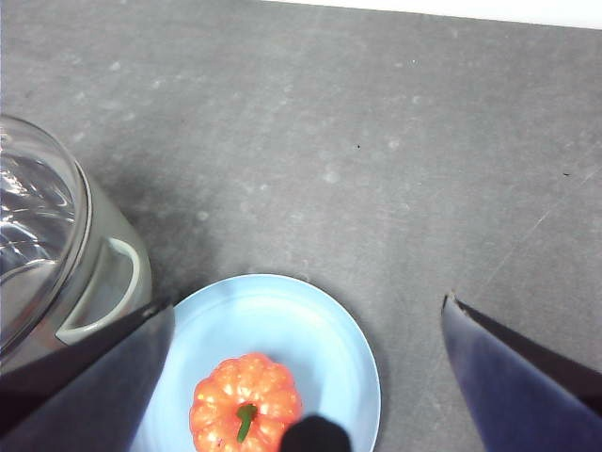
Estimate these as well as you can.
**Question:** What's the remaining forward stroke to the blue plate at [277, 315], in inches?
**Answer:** 8.1 inches.

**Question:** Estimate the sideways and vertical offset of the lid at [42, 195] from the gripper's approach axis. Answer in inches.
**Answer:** Left 9.2 inches; down 1.5 inches.

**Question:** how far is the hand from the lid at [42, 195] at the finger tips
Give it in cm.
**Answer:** 33.9 centimetres.

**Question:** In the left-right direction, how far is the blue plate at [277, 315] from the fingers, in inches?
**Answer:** Left 1.1 inches.

